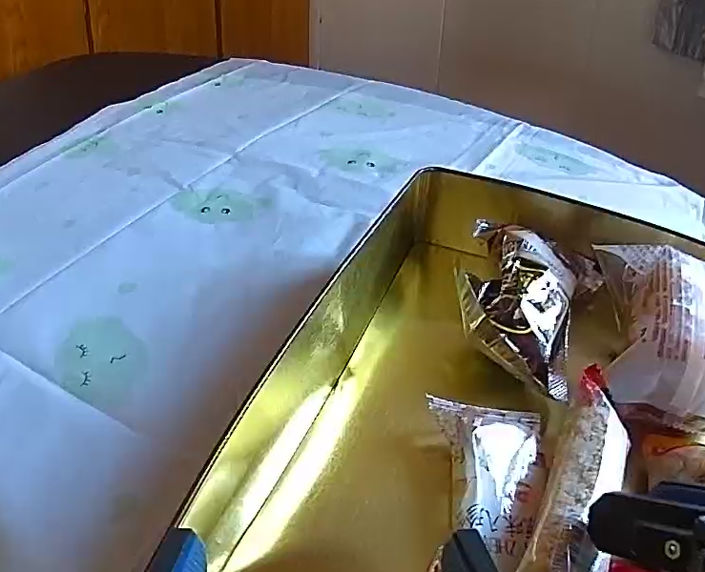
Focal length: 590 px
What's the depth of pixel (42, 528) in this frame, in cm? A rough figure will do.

19 cm

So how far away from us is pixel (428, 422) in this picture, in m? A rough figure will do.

0.24 m

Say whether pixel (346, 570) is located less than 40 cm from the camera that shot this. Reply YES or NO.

YES

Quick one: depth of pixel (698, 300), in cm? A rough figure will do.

23 cm

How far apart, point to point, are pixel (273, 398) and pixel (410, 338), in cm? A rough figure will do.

10 cm

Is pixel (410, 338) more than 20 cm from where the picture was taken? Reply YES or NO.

YES

